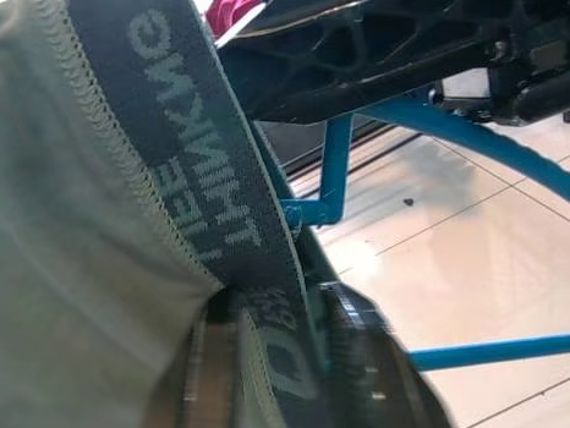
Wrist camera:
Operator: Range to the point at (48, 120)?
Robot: About 8.8 cm.
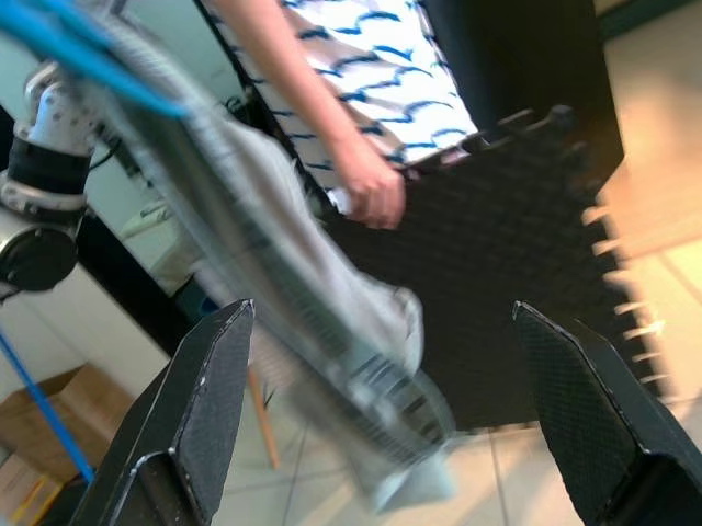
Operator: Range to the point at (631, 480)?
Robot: About 6.7 cm.
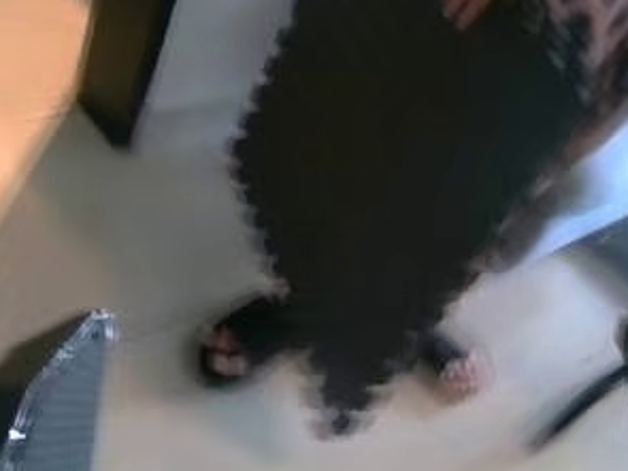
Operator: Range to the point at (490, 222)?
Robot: About 87.1 cm.
